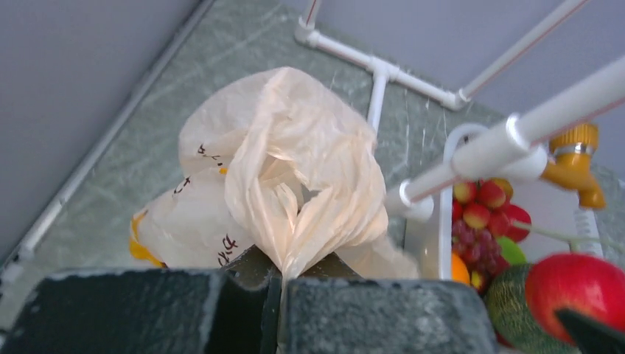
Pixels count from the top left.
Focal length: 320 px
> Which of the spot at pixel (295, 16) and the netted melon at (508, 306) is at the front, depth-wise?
the netted melon at (508, 306)
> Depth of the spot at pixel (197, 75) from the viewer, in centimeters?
around 55 centimeters
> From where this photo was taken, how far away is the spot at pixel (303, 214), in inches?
around 4 inches
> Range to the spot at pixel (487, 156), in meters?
around 0.27 meters
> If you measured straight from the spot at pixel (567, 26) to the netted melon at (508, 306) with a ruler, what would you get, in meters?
around 0.53 meters
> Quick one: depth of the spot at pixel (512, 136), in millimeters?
around 244 millimeters
